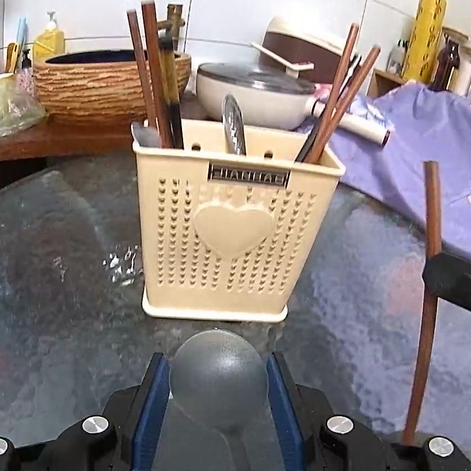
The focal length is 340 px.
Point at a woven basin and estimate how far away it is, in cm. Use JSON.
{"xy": [109, 86], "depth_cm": 58.0}
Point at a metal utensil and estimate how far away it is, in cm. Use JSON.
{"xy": [235, 125], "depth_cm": 25.2}
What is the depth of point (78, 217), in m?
0.407
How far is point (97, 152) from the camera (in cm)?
62.9
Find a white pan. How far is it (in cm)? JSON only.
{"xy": [255, 94], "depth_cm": 63.1}
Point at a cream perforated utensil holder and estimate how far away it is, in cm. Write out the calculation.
Position in the image: (238, 237)
Opposite edges: (140, 216), (319, 226)
Span in pixels = √((319 - 140)² + (226 - 216)²) = 179 px
Actual span ≈ 13.0 cm
Distance from the camera = focal length · actual span / span in pixels = 340 · 13.0 / 179 = 24.7 cm
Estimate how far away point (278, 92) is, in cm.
63.1
